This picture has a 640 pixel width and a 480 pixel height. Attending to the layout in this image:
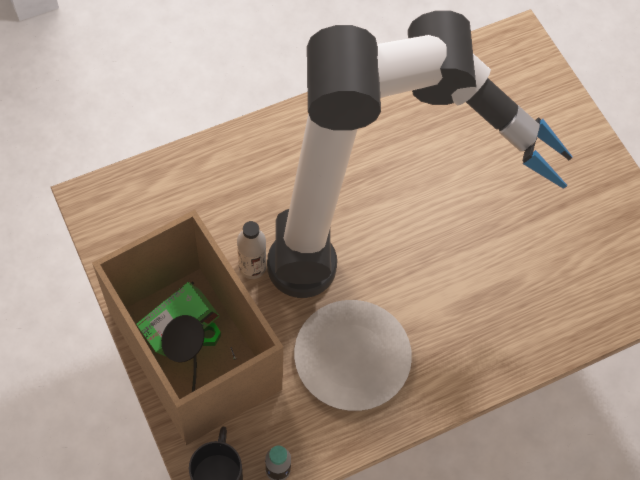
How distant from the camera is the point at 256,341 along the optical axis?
192.3 cm

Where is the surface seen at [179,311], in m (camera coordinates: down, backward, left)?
(0.129, -1.944, 0.253)

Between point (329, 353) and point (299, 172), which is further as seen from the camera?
point (329, 353)

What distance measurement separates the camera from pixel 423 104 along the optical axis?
2276 millimetres

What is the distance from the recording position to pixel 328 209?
1.814m

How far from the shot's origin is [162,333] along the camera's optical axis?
194.0 centimetres

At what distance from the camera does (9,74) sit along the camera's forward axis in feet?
10.032

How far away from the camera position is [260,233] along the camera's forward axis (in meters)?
1.973

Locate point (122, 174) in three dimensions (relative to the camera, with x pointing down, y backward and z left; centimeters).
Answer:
(-13.2, -217.1, 39.7)

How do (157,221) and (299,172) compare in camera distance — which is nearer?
(299,172)

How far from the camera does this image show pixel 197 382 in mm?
1981

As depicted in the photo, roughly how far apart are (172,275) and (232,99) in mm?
1115

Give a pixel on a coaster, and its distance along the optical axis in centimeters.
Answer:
[182,338], 191.7 centimeters

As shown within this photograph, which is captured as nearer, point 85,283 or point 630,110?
point 85,283

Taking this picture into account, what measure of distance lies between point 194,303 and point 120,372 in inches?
32.06

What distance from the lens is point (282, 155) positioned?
2206 mm

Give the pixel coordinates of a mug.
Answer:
(216, 461)

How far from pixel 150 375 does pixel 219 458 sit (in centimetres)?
19.3

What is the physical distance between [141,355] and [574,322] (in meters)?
0.822
